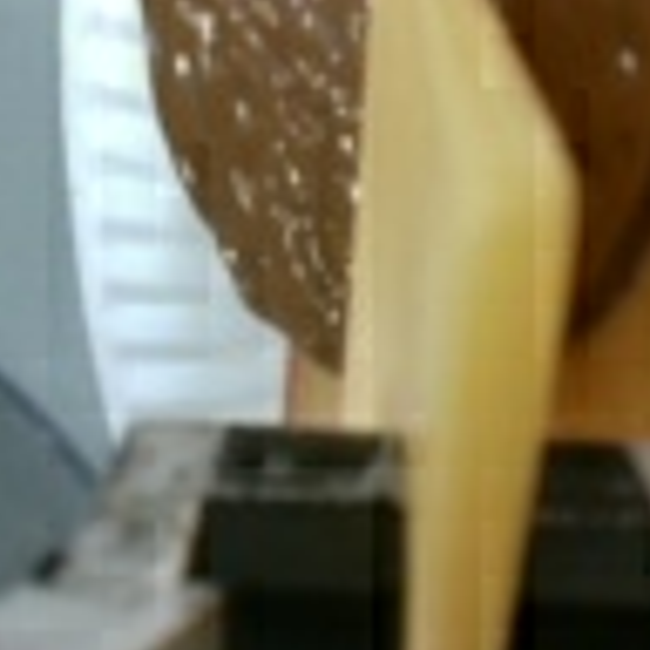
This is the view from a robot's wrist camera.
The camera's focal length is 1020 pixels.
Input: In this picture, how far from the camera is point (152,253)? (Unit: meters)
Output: Around 0.142 m.
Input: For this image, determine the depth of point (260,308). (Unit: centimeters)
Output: Around 12.1 cm.
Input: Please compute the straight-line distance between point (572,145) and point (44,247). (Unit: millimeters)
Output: Around 144 mm.
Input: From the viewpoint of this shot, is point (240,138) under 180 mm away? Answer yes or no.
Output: Yes.
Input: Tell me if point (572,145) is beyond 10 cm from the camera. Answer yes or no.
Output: No.
